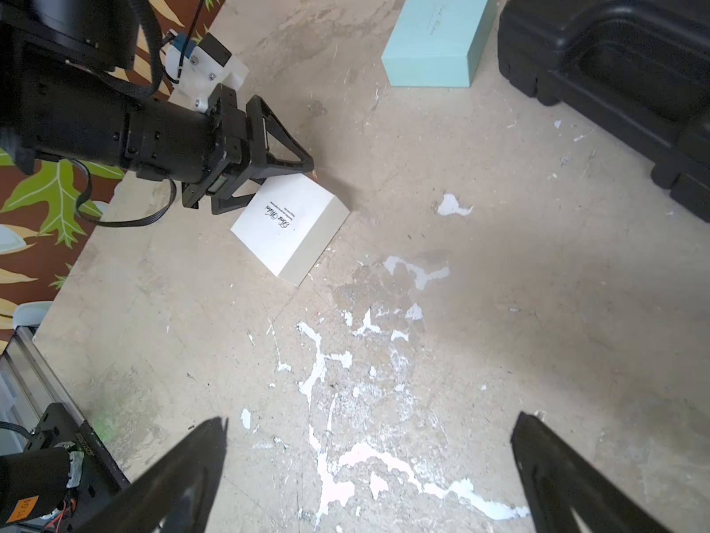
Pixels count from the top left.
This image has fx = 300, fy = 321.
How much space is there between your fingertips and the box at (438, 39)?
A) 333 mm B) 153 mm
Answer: A
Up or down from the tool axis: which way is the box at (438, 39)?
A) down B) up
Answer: B
